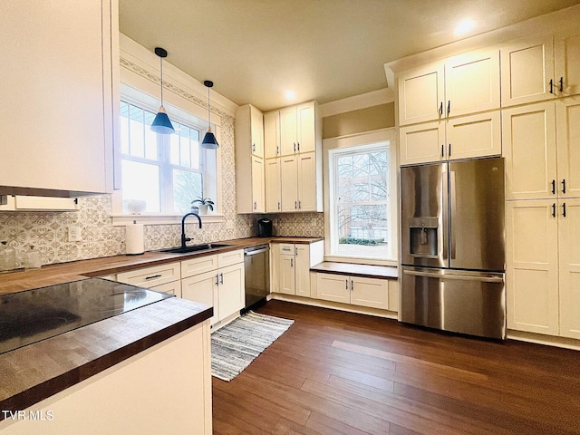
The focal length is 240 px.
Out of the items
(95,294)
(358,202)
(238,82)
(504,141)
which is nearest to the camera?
(95,294)

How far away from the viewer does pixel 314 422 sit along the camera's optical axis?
56.1 inches

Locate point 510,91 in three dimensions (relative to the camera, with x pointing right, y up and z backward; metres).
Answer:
(2.02, 1.15, -2.23)

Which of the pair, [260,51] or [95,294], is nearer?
[95,294]

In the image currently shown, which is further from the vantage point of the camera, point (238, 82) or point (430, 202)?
point (238, 82)

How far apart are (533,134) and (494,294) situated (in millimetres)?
1480

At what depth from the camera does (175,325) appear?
736 mm

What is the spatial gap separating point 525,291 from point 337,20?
2.93m

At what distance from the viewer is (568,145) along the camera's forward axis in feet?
6.77

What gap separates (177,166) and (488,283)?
351 cm

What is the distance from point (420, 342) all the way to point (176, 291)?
2.30m

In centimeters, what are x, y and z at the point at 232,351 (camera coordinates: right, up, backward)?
(-51, -120, -217)

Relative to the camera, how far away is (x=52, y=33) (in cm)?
61

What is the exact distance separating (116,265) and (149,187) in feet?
3.94

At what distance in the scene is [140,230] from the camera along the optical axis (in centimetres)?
219

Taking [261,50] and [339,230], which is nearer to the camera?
[261,50]

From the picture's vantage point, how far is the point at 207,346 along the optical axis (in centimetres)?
87

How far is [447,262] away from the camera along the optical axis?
2.42m

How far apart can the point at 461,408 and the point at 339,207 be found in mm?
2667

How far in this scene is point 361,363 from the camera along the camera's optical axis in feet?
6.49

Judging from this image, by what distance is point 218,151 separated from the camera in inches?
132

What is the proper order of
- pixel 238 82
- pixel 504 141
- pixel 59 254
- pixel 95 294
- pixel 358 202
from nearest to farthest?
pixel 95 294
pixel 59 254
pixel 504 141
pixel 238 82
pixel 358 202

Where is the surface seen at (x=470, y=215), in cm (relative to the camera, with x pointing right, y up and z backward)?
(172, 2, -232)
